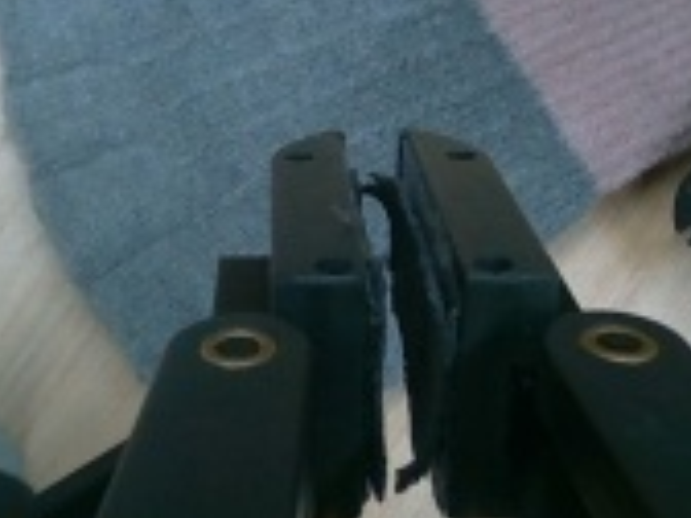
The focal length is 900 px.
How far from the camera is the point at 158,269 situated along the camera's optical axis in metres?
0.182

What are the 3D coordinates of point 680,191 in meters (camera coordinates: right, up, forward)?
(0.070, 0.014, 0.189)

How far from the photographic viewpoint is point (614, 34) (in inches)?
8.11

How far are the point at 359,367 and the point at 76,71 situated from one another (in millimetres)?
130

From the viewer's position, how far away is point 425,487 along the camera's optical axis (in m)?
0.189

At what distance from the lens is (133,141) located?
0.187 meters

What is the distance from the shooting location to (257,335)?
0.079 m

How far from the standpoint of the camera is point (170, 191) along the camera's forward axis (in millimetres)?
186

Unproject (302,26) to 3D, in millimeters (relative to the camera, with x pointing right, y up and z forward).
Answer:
(-10, 51, 193)

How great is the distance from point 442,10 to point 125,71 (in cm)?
7.1

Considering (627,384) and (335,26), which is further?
(335,26)

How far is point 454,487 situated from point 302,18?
131 millimetres

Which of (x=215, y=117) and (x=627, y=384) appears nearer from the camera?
(x=627, y=384)

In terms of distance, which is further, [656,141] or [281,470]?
[656,141]

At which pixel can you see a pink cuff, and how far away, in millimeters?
[598,2], 207 millimeters

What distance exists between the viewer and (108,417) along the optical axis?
183 mm

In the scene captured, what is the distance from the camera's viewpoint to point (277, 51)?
0.630 feet

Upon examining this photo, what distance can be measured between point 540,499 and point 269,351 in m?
0.027
